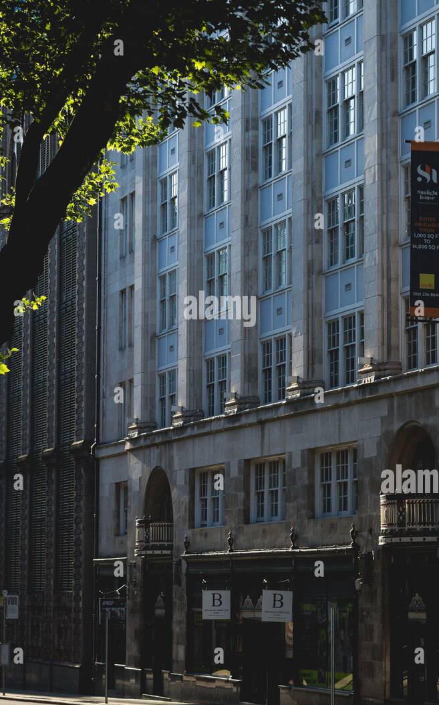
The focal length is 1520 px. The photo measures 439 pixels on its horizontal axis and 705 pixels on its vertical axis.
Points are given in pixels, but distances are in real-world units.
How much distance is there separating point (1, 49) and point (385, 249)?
2296 centimetres

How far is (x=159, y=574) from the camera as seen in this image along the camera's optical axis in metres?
56.0

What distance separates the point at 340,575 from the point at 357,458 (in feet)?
11.0

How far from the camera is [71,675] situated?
211 ft

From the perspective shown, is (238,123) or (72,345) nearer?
(238,123)

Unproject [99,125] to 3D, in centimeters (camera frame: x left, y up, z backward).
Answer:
(124, 236, -1579)

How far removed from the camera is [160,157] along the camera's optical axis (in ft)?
197

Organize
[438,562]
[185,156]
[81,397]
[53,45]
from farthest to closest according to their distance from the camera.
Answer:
[81,397]
[185,156]
[438,562]
[53,45]

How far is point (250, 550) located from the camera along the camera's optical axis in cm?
4883

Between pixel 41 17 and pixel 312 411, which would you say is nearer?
pixel 41 17

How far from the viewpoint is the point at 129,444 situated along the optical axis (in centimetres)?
5941

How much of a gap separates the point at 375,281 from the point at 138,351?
19493 mm

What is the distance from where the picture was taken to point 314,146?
46824 mm

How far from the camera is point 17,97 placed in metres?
21.2

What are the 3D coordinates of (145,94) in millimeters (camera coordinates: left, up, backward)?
(1021, 3583, -21097)

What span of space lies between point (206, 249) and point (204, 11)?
121 feet

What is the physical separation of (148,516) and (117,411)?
690 cm

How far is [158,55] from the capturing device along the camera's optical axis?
1768 centimetres

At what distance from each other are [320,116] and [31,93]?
27.1 metres

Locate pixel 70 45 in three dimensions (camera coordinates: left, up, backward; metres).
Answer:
(1.98, 4.07, -20.12)

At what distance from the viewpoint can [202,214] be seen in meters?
55.6

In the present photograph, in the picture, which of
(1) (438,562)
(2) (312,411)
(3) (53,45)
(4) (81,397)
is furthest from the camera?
(4) (81,397)

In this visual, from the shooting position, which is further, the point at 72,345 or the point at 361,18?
the point at 72,345
